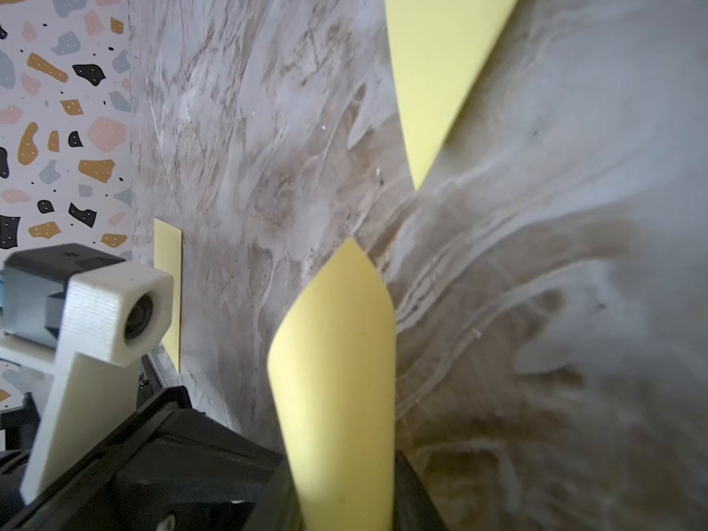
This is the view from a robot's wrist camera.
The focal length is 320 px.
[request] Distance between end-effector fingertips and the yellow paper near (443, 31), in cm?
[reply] Close to 11.1 cm.
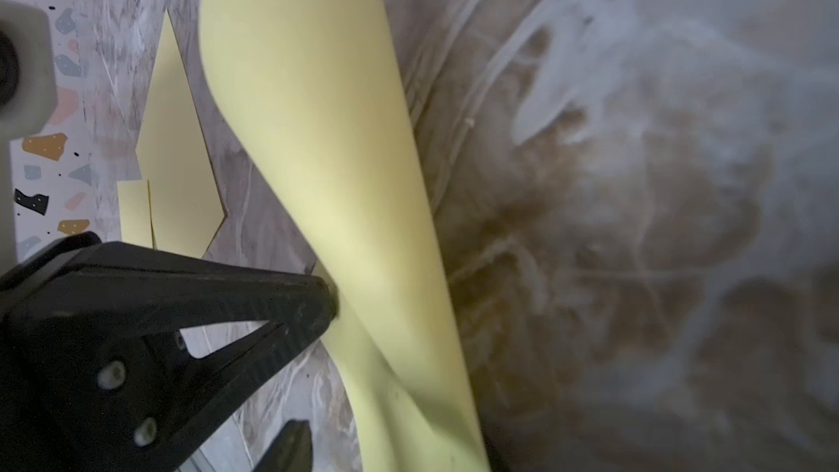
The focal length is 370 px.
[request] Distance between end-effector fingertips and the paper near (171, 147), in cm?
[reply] Close to 24.0 cm.
